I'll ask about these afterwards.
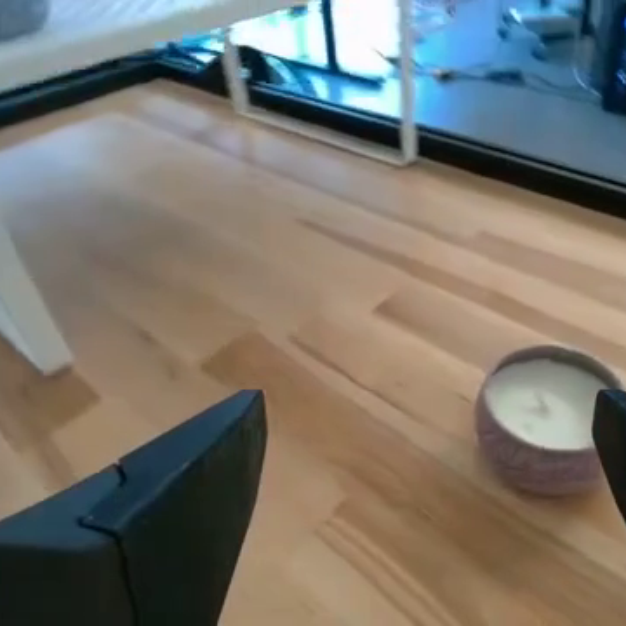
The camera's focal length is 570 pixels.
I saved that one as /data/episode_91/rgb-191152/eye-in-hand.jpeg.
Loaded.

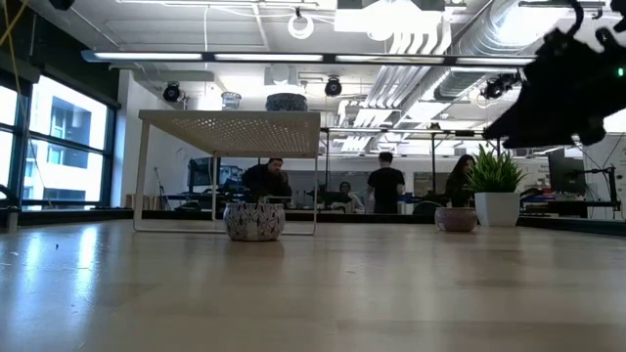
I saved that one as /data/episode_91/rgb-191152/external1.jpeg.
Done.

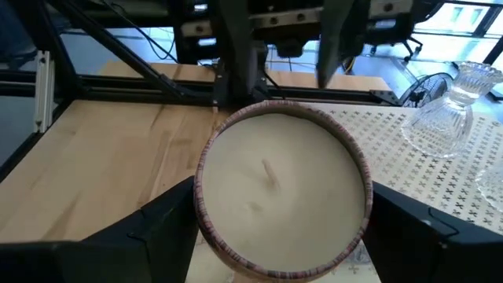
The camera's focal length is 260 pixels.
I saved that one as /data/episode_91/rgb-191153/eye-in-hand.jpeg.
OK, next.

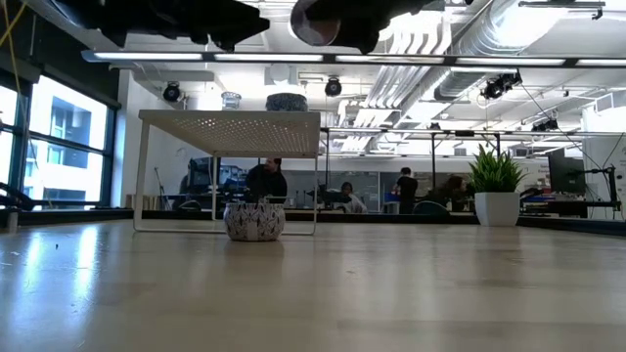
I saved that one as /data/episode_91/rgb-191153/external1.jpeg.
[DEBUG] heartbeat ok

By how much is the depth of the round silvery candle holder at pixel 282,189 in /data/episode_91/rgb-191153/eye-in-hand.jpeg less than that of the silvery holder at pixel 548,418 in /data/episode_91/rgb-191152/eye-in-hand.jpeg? 0.149 m
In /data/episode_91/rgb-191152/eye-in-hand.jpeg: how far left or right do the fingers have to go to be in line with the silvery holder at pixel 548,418 0.055 m to the right
